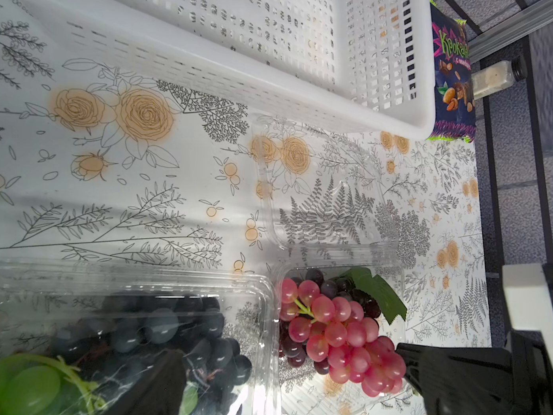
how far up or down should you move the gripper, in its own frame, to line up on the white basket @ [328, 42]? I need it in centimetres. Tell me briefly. It's 11.3 cm up in the gripper's frame.
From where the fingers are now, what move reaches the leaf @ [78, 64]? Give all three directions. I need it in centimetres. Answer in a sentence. The leaf @ [78, 64] is 15.9 cm left, 8.9 cm up and 15.3 cm forward.
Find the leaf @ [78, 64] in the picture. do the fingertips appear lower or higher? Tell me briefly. In the picture, the fingertips appear lower than the leaf @ [78, 64].
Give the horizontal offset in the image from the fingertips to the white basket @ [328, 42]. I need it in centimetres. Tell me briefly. My estimate is 3.7 cm right.
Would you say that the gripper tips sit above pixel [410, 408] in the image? Yes.
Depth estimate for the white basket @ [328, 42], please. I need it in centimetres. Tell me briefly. It's about 33.9 cm away.
